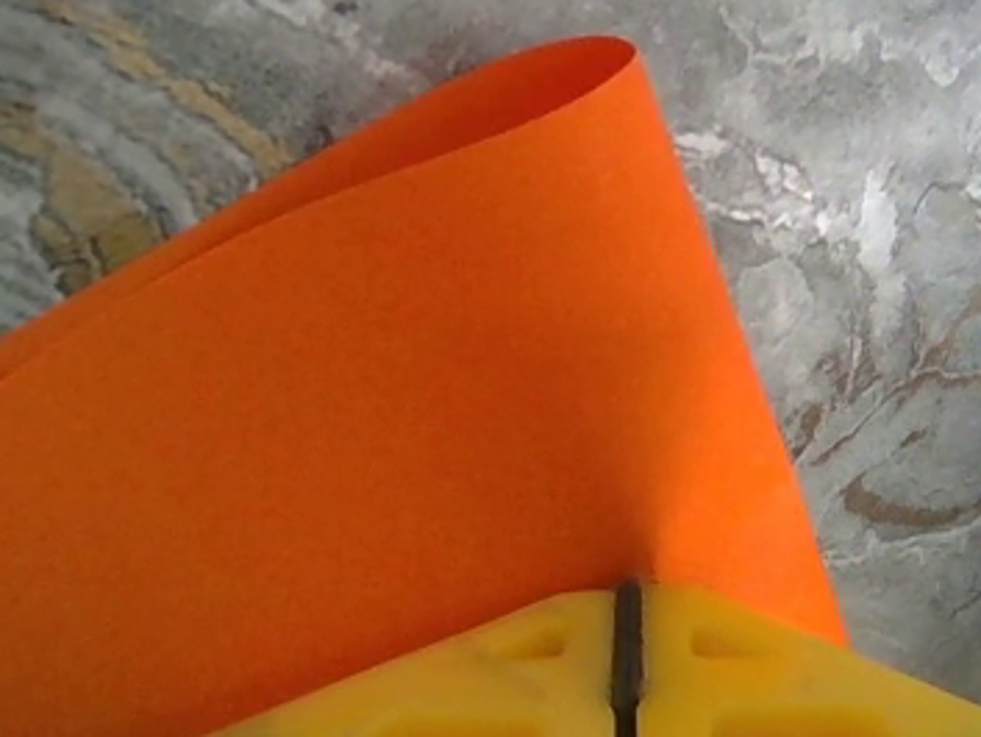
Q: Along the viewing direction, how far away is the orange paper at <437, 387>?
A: 3.0 inches.
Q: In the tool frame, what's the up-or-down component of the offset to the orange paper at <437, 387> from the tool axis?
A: Up by 1.2 inches.
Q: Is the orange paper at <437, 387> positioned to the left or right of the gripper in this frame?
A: Left.
